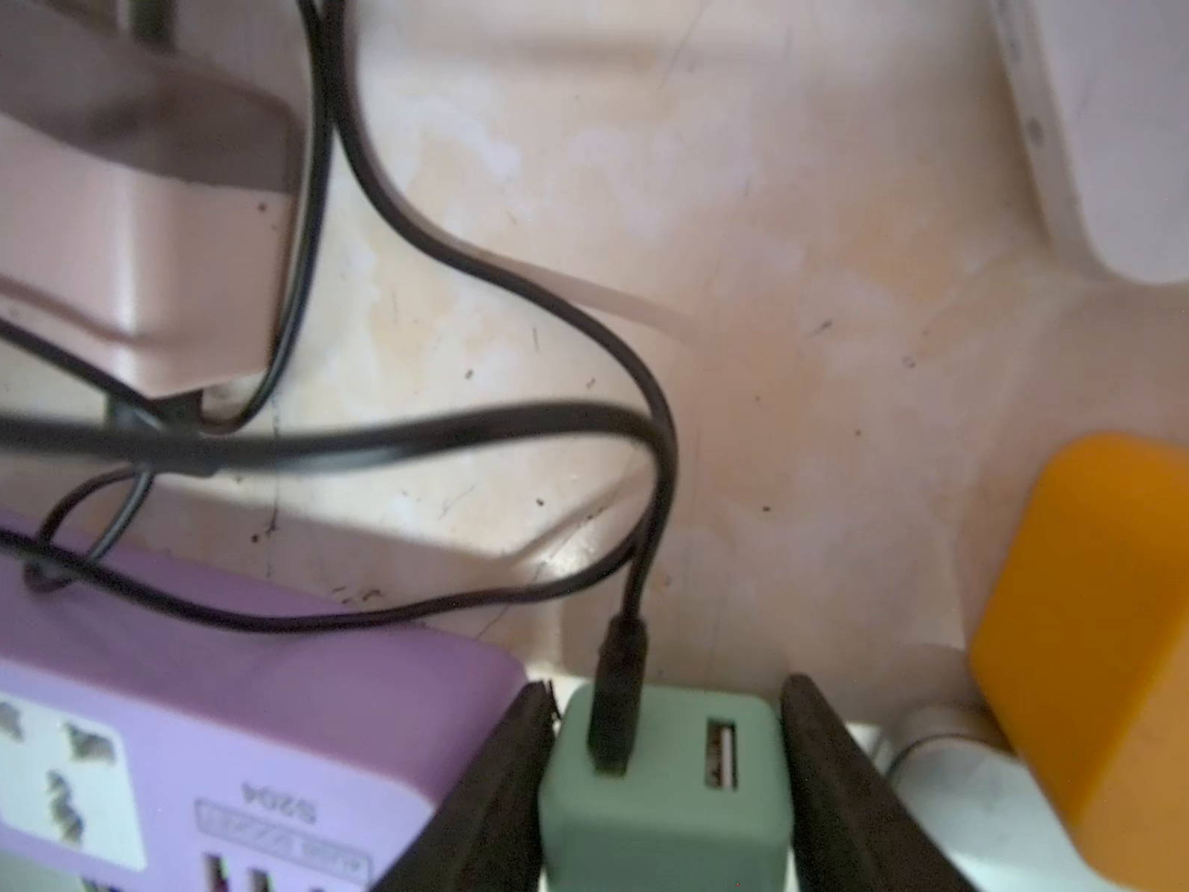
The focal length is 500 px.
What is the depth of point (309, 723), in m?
0.09
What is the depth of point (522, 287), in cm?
8.5
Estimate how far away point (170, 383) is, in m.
0.08
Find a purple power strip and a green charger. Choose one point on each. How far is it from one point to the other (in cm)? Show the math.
Purple power strip: pixel (163, 754), depth ≈ 8.7 cm
Green charger: pixel (683, 825), depth ≈ 7.2 cm
Difference in the image plane ≈ 9.0 cm
Depth difference = 8.7 - 7.2 = 1.5 cm
Straight-line distance = sqrt(difference in the image plane^2 + depth difference^2) = sqrt(9.0^2 + 1.5^2) = 9.1 cm
